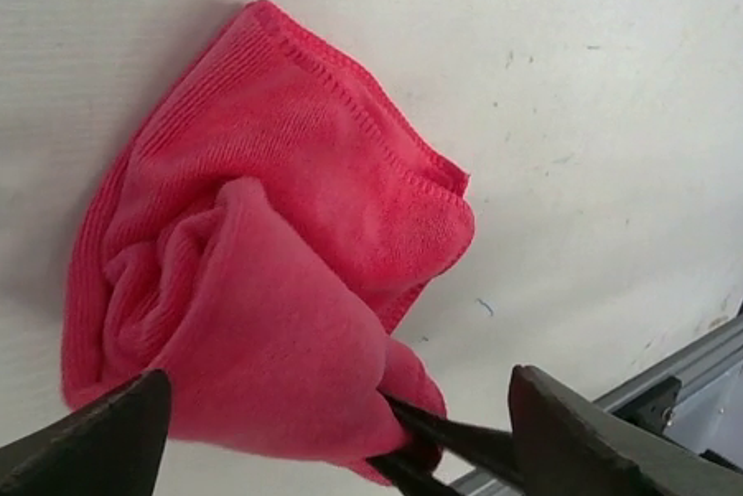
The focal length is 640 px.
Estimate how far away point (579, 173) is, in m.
0.360
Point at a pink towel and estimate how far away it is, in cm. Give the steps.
Position in the image: (275, 216)
Edges: (234, 449), (318, 39)
Apparent span = √((318 − 234)² + (449 − 39)²) = 419 px
Physical span ≈ 13.0 cm
Depth = focal length × physical span ÷ apparent span = 640 × 13.0 ÷ 419 = 19.9 cm
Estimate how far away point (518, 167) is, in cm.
32.1
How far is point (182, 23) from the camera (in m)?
0.187
